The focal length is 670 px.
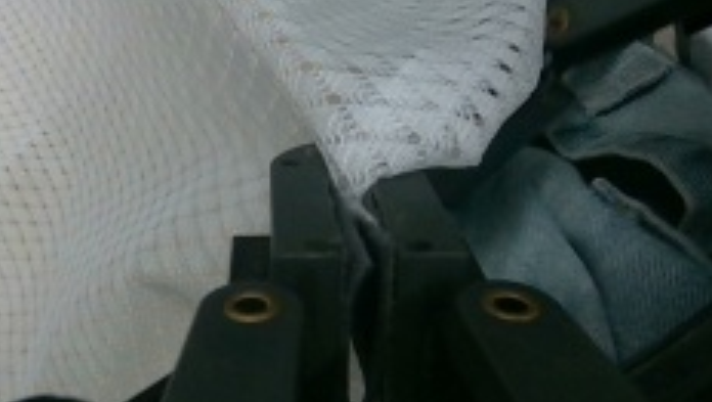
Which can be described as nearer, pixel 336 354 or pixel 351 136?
pixel 336 354

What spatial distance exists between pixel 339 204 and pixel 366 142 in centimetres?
1.2

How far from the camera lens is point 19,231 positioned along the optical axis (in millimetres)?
229

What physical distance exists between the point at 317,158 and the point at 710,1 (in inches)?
3.63

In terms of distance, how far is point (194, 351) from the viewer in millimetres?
65

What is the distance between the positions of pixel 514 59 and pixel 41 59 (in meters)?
0.212

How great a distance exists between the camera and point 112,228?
0.227 meters

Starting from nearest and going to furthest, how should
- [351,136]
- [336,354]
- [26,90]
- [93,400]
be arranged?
[336,354]
[351,136]
[93,400]
[26,90]

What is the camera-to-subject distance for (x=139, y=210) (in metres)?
0.225

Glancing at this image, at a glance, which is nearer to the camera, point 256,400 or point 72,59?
point 256,400

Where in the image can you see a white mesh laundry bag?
(16, 62)

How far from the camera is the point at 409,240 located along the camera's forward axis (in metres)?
0.081

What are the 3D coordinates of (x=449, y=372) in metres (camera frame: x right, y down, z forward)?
(0.010, 0.019, 0.076)

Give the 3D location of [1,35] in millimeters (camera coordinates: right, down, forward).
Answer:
(-153, -71, 269)

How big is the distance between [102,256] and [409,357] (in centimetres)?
17.0

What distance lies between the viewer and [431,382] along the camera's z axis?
0.080m

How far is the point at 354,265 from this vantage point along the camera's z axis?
0.292 feet

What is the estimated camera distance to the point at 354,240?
92mm
